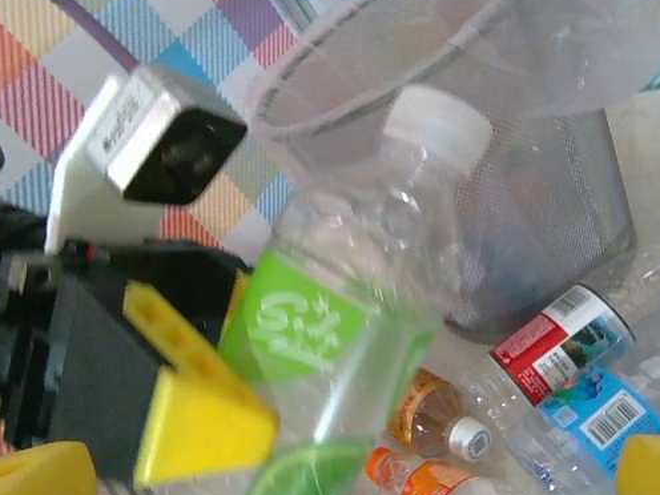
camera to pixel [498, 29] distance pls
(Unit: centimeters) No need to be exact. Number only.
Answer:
30
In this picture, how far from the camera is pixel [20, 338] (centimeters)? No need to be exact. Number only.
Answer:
16
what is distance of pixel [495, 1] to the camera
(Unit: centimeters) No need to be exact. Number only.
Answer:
29
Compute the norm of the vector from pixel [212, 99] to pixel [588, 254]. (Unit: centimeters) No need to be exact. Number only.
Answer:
35
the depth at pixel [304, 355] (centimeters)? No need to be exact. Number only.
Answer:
15
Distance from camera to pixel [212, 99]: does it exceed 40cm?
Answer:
no
